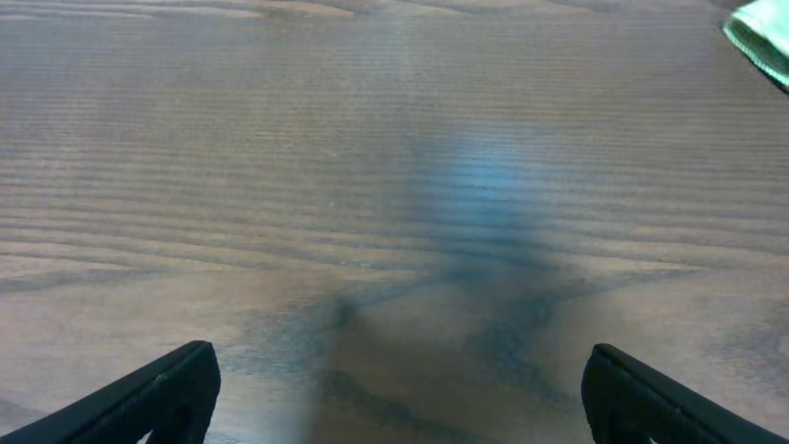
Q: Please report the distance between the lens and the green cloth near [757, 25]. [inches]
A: 9.5
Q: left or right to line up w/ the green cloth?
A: right
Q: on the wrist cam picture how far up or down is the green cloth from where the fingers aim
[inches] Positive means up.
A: +2.9
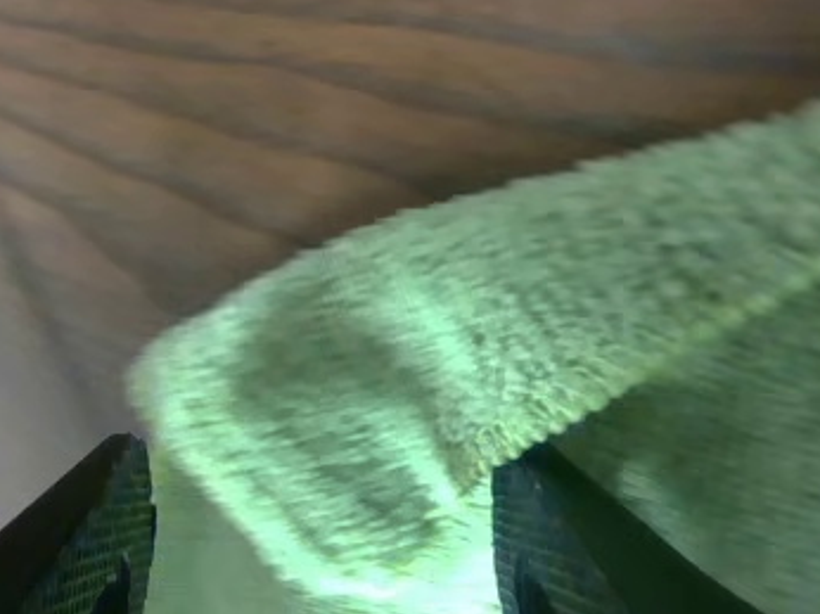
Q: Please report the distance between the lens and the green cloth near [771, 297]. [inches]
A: 2.9
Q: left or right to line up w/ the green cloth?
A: right
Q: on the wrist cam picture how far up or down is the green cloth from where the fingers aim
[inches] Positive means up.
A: +1.3
